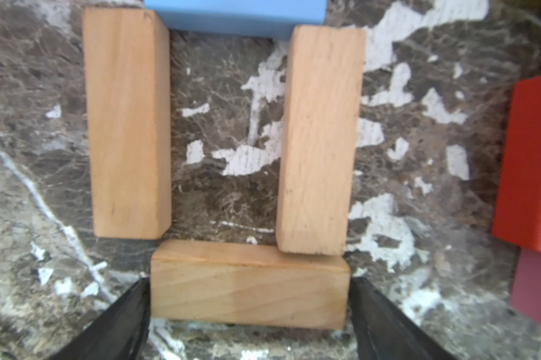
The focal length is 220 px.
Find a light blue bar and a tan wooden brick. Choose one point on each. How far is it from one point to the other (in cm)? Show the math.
Light blue bar: at (234, 0), depth ≈ 7.2 cm
Tan wooden brick: at (248, 294), depth ≈ 8.5 cm
Offset in the image plane ≈ 9.8 cm
Depth offset = 8.5 - 7.2 = 1.3 cm
Distance = √(offset in the image plane² + depth offset²) = √(9.8² + 1.3²) = 9.9 cm
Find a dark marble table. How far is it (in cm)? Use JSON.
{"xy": [26, 174], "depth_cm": 9.3}
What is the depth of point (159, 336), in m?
0.101
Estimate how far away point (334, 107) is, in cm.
7.6
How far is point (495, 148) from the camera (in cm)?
9.1
